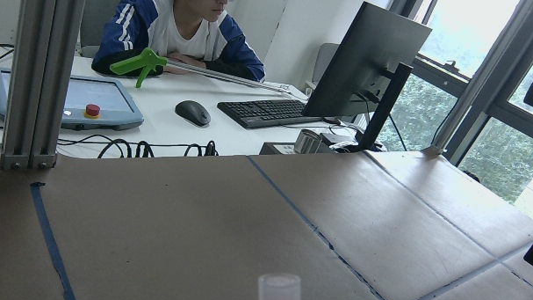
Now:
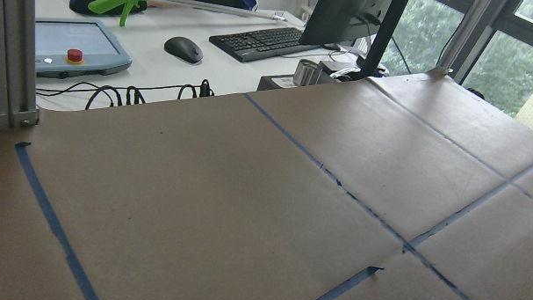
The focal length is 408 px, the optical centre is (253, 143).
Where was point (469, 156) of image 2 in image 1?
[460, 232]
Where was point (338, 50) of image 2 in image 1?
[338, 124]
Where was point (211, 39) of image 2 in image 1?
[219, 105]
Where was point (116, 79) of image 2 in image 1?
[127, 135]
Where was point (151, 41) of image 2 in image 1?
[163, 103]
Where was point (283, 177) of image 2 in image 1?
[277, 236]
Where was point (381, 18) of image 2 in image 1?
[380, 96]
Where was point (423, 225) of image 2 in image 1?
[411, 295]
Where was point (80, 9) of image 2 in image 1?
[101, 69]
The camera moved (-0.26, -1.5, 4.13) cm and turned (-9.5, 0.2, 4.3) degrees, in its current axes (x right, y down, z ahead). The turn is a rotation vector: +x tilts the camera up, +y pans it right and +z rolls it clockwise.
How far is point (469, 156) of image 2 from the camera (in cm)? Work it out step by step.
In image 1: (460, 232)
Lens distortion: small
Without the rotation = (460, 232) rotated by (9.5, -0.2, -4.3) degrees = (458, 148)
Disparity in x = 458 - 469 = -11 px
Pixels from centre = 458 - 253 = 205 px
Depth = (focal length · move right - pixels from centre · move ahead) / disparity = (408 · (-0.26) - 205 · 4.13) / (-11) = (-106.08 - 846.65) / (-11) = -952.73 / (-11) = 86.6 cm
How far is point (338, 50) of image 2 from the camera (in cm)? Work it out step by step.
In image 1: (338, 124)
Lens distortion: small
Without the rotation = (338, 124) rotated by (9.5, -0.2, -4.3) degrees = (334, 49)
Disparity in x = 334 - 338 = -4 px, too small to triangulate
Estimated depth ≈ 151.2 cm
